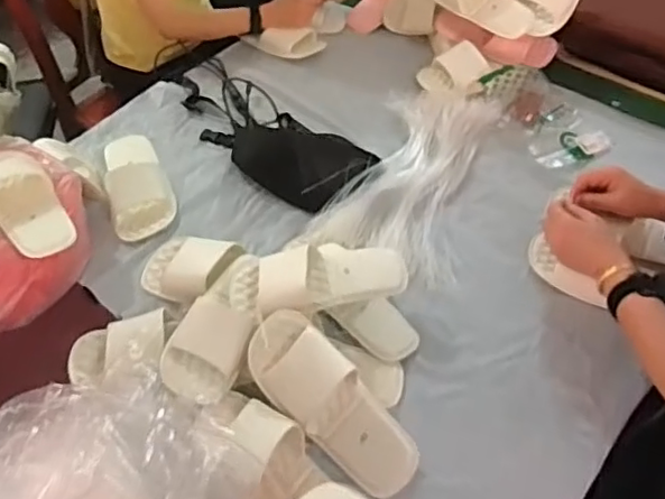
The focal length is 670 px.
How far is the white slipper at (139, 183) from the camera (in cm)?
113.8
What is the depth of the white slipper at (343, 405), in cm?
80.7
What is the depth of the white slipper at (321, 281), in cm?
91.2
